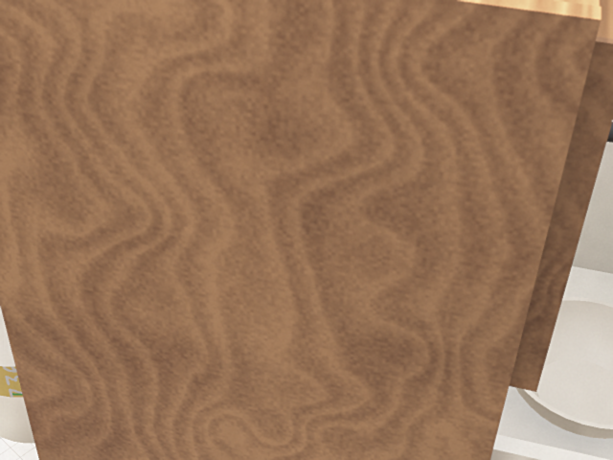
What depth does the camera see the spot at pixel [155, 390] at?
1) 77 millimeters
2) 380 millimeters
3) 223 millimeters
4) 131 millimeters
2
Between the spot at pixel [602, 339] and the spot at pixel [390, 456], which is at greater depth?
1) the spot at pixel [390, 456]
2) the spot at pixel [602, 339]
2
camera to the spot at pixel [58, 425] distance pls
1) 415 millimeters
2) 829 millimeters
1
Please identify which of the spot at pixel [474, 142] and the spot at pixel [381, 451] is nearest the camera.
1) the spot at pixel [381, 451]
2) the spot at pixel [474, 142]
2
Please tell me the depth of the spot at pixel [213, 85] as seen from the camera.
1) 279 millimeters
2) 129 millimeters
1
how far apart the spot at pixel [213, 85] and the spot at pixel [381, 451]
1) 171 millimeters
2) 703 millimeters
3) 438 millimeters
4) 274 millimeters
1
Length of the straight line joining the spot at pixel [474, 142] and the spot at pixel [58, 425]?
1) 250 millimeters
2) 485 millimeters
1
